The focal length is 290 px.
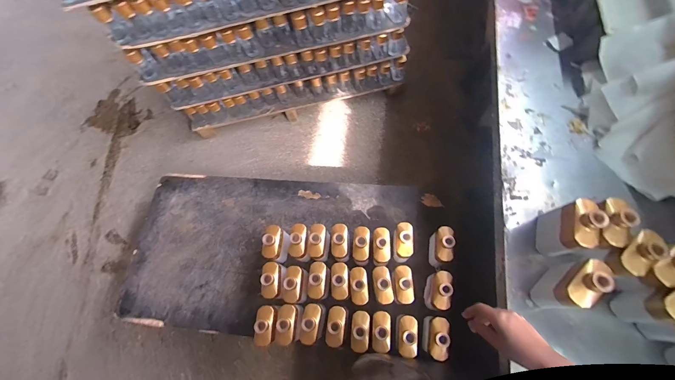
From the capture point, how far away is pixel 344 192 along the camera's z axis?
1233 millimetres

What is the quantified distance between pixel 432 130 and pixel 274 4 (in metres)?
1.055

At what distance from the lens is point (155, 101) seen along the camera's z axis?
196.9 cm

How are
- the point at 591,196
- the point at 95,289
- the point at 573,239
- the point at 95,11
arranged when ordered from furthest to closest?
the point at 95,289, the point at 95,11, the point at 591,196, the point at 573,239

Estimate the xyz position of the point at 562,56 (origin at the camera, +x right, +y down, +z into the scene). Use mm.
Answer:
(832, -494, 1068)

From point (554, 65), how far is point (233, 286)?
145.0 centimetres

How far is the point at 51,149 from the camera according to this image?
74.54 inches

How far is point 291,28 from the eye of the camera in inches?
51.20

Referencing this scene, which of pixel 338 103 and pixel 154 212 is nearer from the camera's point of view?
pixel 154 212

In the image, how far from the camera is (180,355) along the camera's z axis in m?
1.287

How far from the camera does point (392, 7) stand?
1.331 metres

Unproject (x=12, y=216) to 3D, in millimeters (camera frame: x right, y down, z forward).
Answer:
(-1857, 149, 1645)

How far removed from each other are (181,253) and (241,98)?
0.911 meters

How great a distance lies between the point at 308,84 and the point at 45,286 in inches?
69.33

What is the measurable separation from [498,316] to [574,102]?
850 mm

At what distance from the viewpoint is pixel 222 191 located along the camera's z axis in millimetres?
1272

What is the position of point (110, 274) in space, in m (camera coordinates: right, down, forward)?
(-1.164, 0.435, 1.480)

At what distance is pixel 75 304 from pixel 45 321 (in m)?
0.158

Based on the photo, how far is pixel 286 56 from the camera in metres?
1.434

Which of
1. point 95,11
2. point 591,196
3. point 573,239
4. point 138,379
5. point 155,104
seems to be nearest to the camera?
point 573,239

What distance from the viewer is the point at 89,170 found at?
1.778 metres

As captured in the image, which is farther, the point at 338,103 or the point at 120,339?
the point at 338,103

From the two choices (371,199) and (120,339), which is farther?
(120,339)
